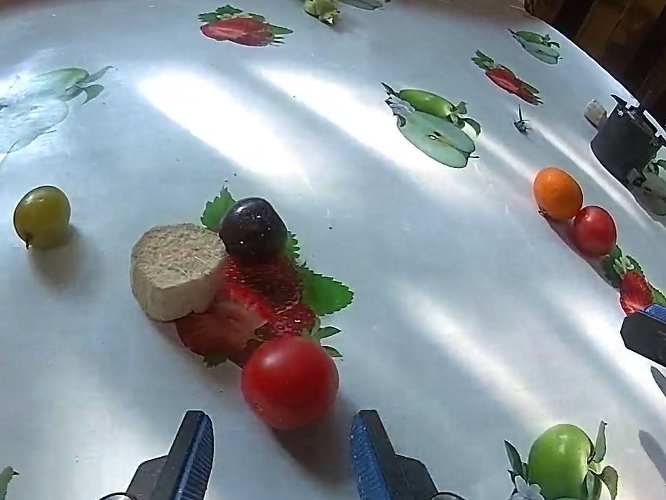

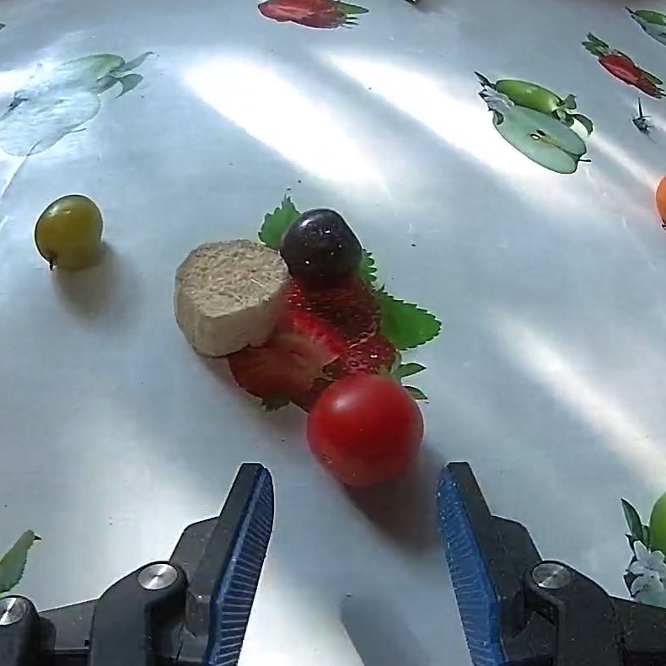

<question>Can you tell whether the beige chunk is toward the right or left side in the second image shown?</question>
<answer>left</answer>
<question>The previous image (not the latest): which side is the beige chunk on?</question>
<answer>left</answer>
